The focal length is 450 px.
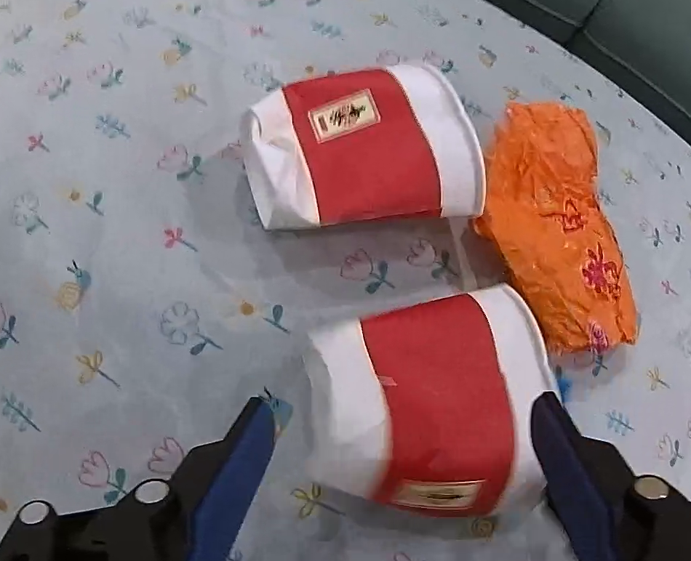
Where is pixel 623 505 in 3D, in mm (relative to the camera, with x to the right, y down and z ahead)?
(53, 45, 67)

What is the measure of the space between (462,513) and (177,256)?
14.8 cm

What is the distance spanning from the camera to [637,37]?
0.53 metres

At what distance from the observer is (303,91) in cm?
17.5

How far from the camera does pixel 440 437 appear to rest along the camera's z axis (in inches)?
5.21

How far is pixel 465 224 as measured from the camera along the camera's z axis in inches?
8.26

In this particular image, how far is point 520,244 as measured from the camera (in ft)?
0.59

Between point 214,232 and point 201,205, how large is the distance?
0.01 metres

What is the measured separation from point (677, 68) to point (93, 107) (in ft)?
2.59

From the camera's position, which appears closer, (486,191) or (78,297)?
(78,297)

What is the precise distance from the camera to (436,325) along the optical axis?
0.15 metres

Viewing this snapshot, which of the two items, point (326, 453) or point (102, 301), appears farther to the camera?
point (102, 301)

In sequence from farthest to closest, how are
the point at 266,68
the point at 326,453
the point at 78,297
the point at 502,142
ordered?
the point at 266,68 → the point at 502,142 → the point at 78,297 → the point at 326,453

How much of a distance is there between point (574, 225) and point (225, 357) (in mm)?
168

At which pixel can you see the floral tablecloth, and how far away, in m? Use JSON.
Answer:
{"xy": [35, 173], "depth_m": 0.173}

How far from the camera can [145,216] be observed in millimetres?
178

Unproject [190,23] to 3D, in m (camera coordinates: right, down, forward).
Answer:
(-0.095, -0.149, 0.222)

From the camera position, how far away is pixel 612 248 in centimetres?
19.8
